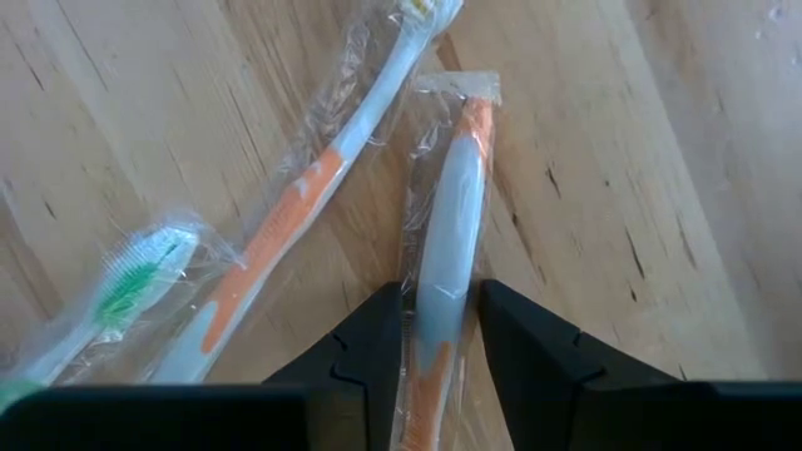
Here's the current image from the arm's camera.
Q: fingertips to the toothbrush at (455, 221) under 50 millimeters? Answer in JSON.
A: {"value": true}
